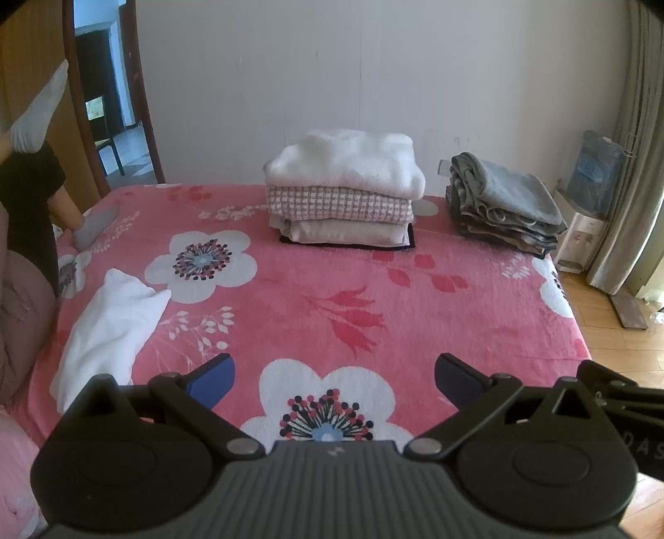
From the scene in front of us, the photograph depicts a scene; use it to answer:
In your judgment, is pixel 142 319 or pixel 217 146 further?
pixel 217 146

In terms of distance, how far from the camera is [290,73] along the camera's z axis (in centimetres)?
121.8

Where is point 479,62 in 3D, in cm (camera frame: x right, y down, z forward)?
(65.5, -100.7, 101.6)

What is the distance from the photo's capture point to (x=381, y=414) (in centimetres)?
39.7

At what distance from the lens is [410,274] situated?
1.958 feet

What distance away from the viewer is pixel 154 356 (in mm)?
440

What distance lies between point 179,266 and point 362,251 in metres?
0.39

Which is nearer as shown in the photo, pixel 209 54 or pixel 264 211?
pixel 264 211

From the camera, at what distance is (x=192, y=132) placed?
59.12 inches

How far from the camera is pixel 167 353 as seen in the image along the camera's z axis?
17.67 inches

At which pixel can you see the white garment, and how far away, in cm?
[112, 324], 40.6 cm

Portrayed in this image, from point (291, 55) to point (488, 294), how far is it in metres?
1.35

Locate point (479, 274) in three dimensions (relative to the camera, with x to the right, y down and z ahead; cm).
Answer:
(29.8, -2.1, 58.9)

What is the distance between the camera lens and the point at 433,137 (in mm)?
1336

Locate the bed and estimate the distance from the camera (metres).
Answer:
(291, 290), 0.560 metres

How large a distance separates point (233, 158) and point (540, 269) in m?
1.60

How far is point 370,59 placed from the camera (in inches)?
44.12

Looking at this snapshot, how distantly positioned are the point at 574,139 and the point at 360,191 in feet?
4.73

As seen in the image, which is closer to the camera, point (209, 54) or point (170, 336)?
point (170, 336)
